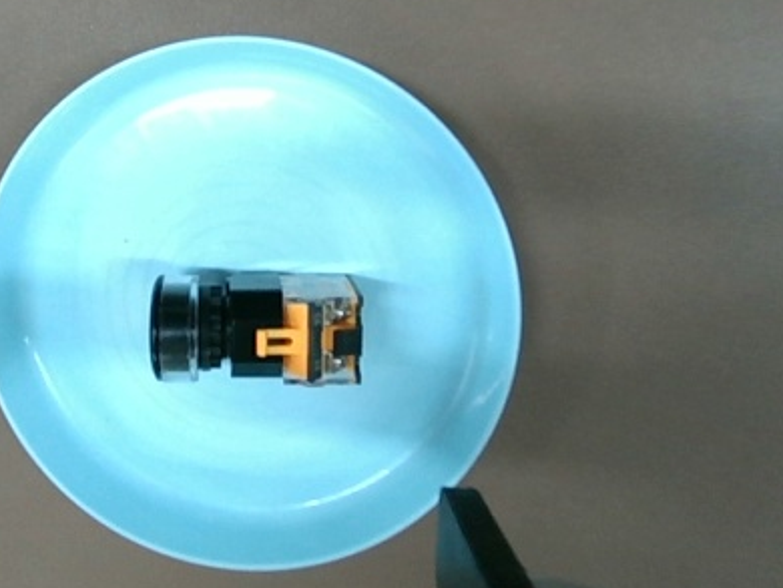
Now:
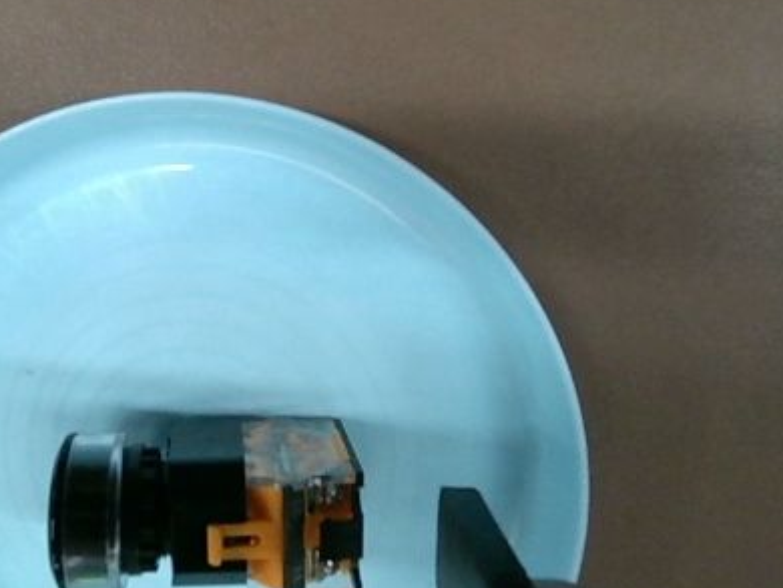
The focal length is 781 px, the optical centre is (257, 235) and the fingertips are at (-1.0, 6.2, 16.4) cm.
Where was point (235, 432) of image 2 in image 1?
[275, 277]
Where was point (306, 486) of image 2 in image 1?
[324, 304]
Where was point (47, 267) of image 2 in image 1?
[141, 164]
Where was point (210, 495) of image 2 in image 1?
[259, 313]
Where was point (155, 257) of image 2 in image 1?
[220, 157]
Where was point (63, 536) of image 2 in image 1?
[160, 339]
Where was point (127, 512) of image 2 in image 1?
[202, 326]
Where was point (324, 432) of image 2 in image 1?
[338, 280]
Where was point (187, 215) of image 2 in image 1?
[246, 127]
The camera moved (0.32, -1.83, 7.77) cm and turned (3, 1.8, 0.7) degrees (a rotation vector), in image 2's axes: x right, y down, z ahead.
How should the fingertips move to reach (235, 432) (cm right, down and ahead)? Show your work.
Same point in image 1: (275, 277)
Lens distortion: small
Without the rotation = (275, 277) rotated by (-3, -1.8, -0.7) degrees = (251, 318)
Shift in y = 318 - 432 = -114 px
Pixels from centre = 318 - 235 = 83 px
Depth = (focal length * move down - pixels from centre * move ahead) / shift = (781 * (-1.83) - 83 * 7.77) / (-114) = (-1429.23 - 644.91) / (-114) = -2074.14 / (-114) = 18.2 cm
Right of the camera = (x - centre x) * depth / focal length = (235 - 257) * 18.2 / 781 = -0.5 cm
Down from the camera = (y - centre y) * depth / focal length = (432 - 235) * 18.2 / 781 = 4.6 cm
From the fingertips = (right, down, depth) - fingertips = (-0.5, 4.6, 18.2) - (-1.0, 6.2, 16.4) = (0.5, -1.6, 1.8) cm
Would the fingertips close on that exact spot? no
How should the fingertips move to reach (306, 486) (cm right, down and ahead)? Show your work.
Same point in image 1: (324, 304)
Lens distortion: small
Without the rotation = (324, 304) rotated by (-3, -1.8, -0.7) degrees = (301, 345)
Shift in y = 345 - 486 = -141 px
Pixels from centre = 345 - 235 = 110 px
Depth = (focal length * move down - pixels from centre * move ahead) / shift = (781 * (-1.83) - 110 * 7.77) / (-141) = (-1429.23 - 854.7) / (-141) = -2283.93 / (-141) = 16.2 cm
Right of the camera = (x - centre x) * depth / focal length = (306 - 257) * 16.2 / 781 = 1.0 cm
Down from the camera = (y - centre y) * depth / focal length = (486 - 235) * 16.2 / 781 = 5.2 cm
From the fingertips = (right, down, depth) - fingertips = (1.0, 5.2, 16.2) - (-1.0, 6.2, 16.4) = (2.0, -1.0, -0.2) cm
Would the fingertips close on that exact spot? maybe
